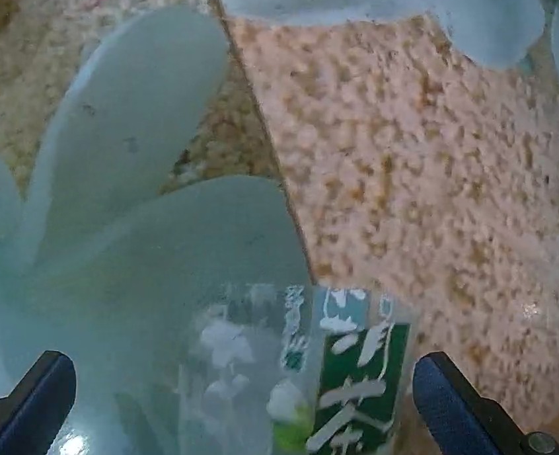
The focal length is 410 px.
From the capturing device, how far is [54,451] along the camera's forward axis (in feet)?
0.425

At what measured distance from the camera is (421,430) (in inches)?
6.12

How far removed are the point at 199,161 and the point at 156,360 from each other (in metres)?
0.070

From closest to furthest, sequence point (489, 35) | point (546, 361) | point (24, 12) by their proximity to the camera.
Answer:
1. point (24, 12)
2. point (489, 35)
3. point (546, 361)

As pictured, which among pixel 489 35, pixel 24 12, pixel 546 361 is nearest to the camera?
pixel 24 12

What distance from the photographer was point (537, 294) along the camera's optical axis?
15.9 centimetres

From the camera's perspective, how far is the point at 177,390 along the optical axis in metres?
0.135

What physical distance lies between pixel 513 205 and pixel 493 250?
0.022 m

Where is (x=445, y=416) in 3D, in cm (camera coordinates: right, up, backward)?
(4.4, -4.9, -9.1)

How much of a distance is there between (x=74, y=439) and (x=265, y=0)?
0.596 ft

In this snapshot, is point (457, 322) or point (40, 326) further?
point (457, 322)

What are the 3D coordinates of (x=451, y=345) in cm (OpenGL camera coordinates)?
(7.2, -4.8, -15.3)

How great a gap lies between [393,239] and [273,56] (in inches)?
3.03

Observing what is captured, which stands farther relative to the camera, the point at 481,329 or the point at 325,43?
the point at 481,329

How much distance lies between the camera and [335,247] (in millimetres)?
140

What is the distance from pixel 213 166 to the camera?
13.1 cm

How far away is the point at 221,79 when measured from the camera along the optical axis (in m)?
0.128

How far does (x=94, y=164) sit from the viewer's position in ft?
0.406

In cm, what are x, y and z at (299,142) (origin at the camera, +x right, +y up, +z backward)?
(0.7, 2.9, -13.5)

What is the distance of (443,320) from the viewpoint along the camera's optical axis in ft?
0.494

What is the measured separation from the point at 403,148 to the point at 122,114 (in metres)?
0.099

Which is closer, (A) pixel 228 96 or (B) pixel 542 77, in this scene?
(A) pixel 228 96

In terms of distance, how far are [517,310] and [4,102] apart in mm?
224
